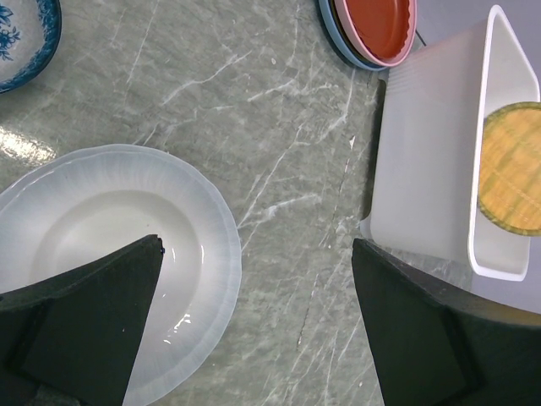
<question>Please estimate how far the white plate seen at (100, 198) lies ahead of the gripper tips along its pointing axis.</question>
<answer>7.9 cm</answer>
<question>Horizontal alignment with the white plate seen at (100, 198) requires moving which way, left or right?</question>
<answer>left</answer>
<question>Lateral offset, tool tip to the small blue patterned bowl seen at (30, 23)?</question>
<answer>left: 16.1 cm</answer>
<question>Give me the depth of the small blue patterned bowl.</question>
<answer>22.7 cm</answer>
